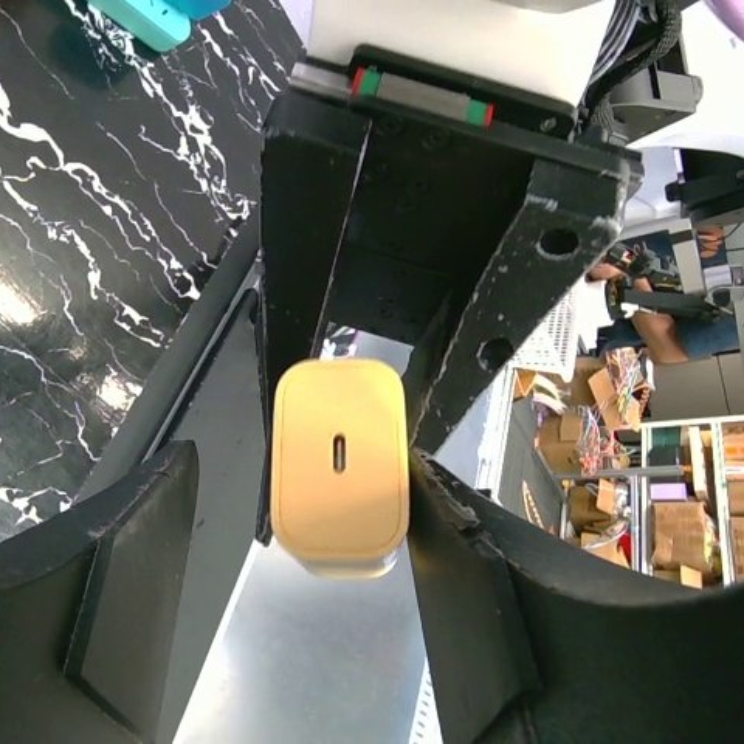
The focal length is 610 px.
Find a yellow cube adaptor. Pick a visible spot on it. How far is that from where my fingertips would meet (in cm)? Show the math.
Where the fingertips would meet: at (298, 456), depth ≈ 14.9 cm
Yellow cube adaptor: at (340, 504), depth ≈ 12.0 cm
Forward = object depth - fingertip depth = 12.0 - 14.9 = -2.9 cm
Right of the fingertips ≈ 0.9 cm
Down from the fingertips ≈ 0.6 cm
Total distance = sqrt(forward^2 + right^2 + down^2) = sqrt((-2.9)^2 + 0.9^2 + 0.6^2) = 3.1 cm
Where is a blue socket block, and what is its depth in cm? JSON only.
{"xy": [157, 37], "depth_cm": 49.2}
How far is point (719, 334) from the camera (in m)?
1.43
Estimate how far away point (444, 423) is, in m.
0.16
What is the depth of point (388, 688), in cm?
65.7
